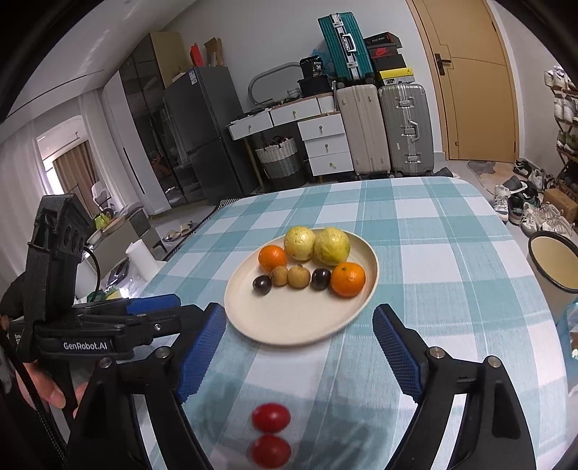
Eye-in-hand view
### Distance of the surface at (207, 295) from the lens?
approximately 32.8 centimeters

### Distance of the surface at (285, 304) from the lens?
approximately 26.7 centimeters

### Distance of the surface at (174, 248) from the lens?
approximately 164.6 centimeters

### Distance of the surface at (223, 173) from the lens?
approximately 195.9 centimeters

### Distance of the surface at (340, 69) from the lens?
approximately 118.1 centimeters

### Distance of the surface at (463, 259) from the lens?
approximately 23.4 centimeters

